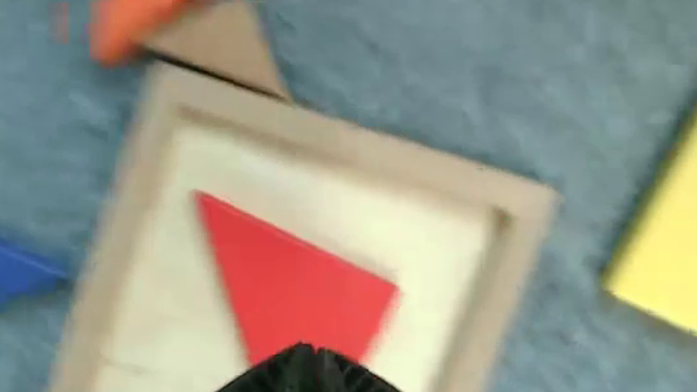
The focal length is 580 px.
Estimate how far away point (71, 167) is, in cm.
18.1
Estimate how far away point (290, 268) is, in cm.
17.0
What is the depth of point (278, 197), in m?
0.173
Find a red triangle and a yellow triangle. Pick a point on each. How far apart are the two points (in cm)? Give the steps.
Red triangle: pixel (292, 293), depth ≈ 17.0 cm
Yellow triangle: pixel (680, 267), depth ≈ 16.3 cm
Gap in the image plane ≈ 10.9 cm
Depth gap = 17.0 - 16.3 = 0.7 cm
Straight-line distance = √(gap in the image plane² + depth gap²) = √(10.9² + 0.7²) = 10.9 cm
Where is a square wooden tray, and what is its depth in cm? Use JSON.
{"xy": [450, 225], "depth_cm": 17.0}
